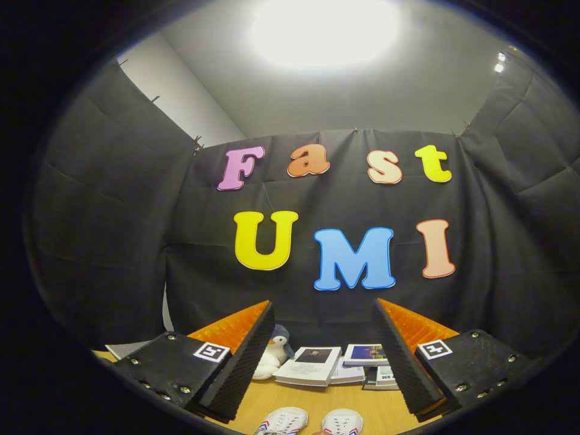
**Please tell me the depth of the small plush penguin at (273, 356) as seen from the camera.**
In camera coordinates, the small plush penguin at (273, 356) has a depth of 0.507 m.

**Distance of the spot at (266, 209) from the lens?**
The spot at (266, 209) has a depth from the camera of 0.992 m.

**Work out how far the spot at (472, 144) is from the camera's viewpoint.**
Relative to the camera, the spot at (472, 144) sits at a depth of 0.717 m.

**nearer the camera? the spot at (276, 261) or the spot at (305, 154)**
In the depth comparison of the spot at (276, 261) and the spot at (305, 154), the closer one is the spot at (276, 261).

